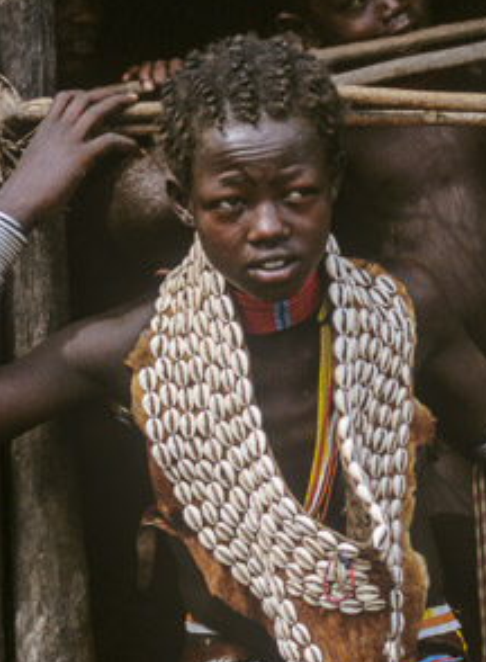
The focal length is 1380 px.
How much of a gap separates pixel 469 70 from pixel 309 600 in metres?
1.44

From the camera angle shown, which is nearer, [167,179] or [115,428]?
[167,179]

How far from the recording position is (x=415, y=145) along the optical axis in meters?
3.21

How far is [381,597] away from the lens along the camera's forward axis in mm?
2572

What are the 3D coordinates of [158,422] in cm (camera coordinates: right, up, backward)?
(-16, -17, -263)

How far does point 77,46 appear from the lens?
350 cm

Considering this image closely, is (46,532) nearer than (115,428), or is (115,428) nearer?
(46,532)

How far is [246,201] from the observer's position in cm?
247

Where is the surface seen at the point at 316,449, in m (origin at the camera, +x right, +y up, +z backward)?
(0.14, -0.23, -2.67)

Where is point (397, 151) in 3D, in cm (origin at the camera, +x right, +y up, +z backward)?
(36, 41, -321)

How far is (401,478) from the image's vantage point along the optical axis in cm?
267

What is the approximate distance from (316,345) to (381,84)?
2.40 feet

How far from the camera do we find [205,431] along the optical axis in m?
2.59

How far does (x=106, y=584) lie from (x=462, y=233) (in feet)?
4.76

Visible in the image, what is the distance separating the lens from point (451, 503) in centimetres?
321

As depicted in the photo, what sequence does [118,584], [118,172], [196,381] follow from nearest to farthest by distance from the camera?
[196,381]
[118,172]
[118,584]

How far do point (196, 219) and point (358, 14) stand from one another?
87cm

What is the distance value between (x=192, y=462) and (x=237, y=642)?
0.43 m

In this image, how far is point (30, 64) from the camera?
118 inches

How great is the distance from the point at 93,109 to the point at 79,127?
0.16 ft

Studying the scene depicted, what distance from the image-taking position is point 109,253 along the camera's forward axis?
11.5ft

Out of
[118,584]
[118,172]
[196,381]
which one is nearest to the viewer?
[196,381]

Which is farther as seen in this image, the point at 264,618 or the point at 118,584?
the point at 118,584
